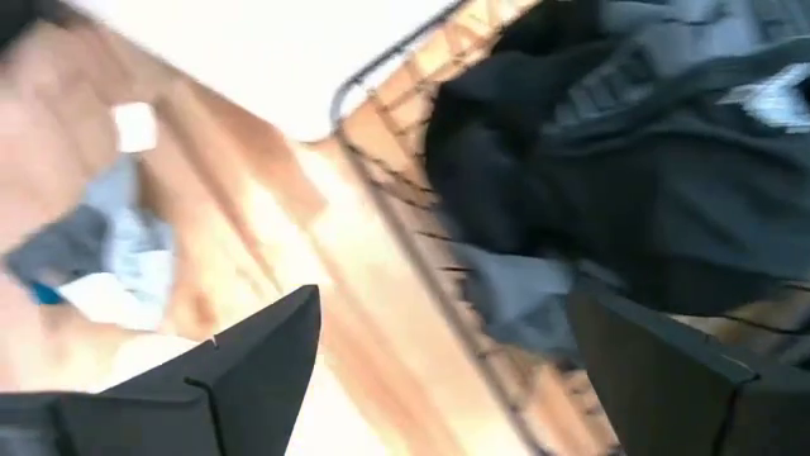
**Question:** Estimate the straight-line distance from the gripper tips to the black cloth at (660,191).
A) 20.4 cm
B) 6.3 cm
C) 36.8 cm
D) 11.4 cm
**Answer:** D

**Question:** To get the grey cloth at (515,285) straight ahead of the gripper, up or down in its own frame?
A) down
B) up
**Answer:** A

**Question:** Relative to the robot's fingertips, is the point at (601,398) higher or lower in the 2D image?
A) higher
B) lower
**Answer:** B

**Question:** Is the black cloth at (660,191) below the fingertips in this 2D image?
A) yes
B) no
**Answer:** B

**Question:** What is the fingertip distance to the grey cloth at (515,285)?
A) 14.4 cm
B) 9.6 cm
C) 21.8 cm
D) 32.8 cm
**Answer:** B

